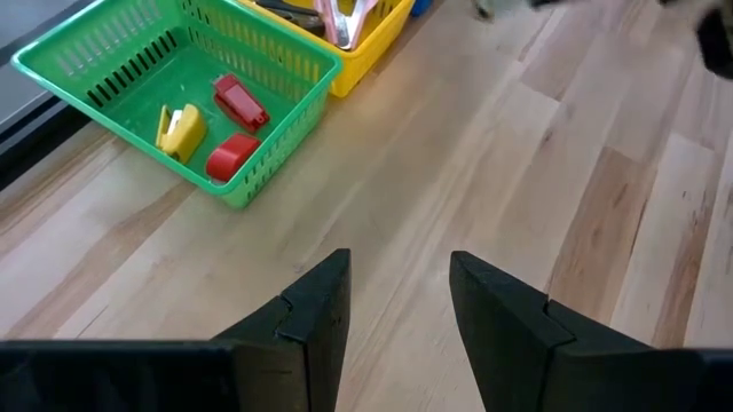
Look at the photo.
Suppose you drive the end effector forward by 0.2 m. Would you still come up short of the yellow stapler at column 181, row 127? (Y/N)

N

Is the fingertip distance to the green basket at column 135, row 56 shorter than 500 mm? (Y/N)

Y

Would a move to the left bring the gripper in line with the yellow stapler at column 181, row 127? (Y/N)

Y

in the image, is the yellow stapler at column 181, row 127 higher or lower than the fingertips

higher

